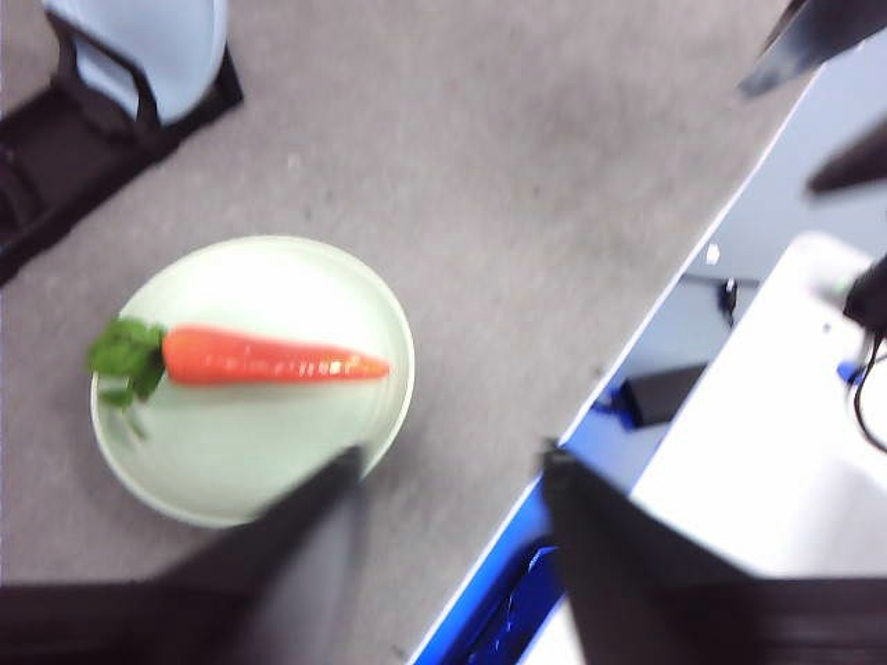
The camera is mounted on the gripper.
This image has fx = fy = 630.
Question: What is the lateral distance, with direction, from the gripper tips to the green plate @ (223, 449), in cm? A rough figure will do.
Answer: Roughly 15cm to the left for the green plate.

Question: Side of the carrot @ (201, 356) with respect to the end effector: left or right?
Answer: Pretty sure it's left.

Question: Along the gripper's pointing direction, how far is the fingertip plane from the green plate, in cm? A rough figure will do.
Answer: Looks like 24cm.

